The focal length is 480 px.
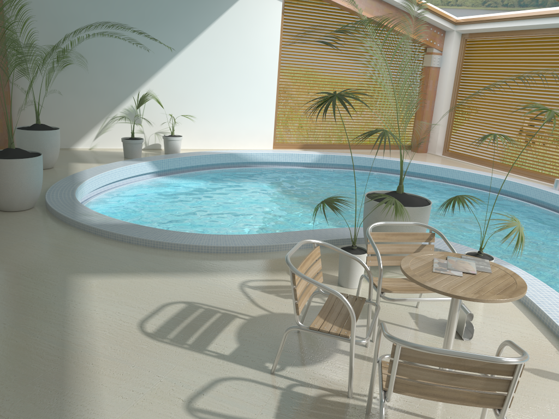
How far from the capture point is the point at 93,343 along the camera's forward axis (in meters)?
3.14

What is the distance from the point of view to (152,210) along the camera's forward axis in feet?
22.8

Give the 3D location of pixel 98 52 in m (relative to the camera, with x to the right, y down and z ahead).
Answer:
(-3.55, -3.09, 9.49)

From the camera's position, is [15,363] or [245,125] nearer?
[15,363]

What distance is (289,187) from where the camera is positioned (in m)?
8.96

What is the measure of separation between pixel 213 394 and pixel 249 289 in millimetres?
1401

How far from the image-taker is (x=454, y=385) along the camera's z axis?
2112 millimetres

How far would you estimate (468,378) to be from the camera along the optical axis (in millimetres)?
2082

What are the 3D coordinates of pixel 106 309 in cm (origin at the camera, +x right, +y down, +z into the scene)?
(-129, 74, 359)

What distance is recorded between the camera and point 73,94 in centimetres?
952

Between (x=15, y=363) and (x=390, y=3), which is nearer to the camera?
(x=15, y=363)

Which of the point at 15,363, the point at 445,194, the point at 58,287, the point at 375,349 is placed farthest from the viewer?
the point at 445,194

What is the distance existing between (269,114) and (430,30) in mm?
4547

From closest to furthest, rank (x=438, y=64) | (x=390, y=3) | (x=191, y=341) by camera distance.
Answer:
(x=191, y=341) → (x=390, y=3) → (x=438, y=64)

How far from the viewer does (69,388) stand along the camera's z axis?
2697 millimetres

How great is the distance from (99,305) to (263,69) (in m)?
8.24

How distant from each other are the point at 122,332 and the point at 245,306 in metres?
0.95

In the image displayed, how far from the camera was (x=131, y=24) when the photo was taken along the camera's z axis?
9568mm

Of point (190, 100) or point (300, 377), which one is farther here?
point (190, 100)

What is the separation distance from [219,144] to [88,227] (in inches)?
239

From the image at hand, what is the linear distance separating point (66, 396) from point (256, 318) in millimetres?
1408

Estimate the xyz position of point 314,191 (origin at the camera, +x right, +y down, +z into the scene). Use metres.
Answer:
(0.64, -0.32, 8.81)

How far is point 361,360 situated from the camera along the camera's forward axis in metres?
3.17
